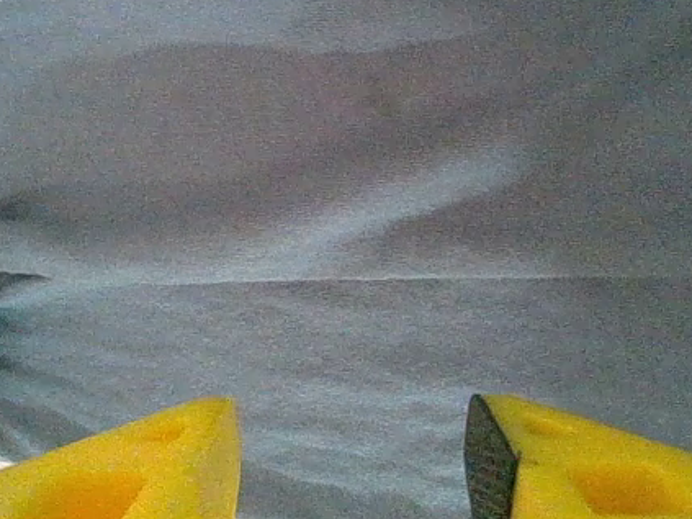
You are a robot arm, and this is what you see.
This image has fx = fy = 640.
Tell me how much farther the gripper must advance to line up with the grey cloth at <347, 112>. 9.2 centimeters.
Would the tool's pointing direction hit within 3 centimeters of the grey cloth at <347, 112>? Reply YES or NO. YES.
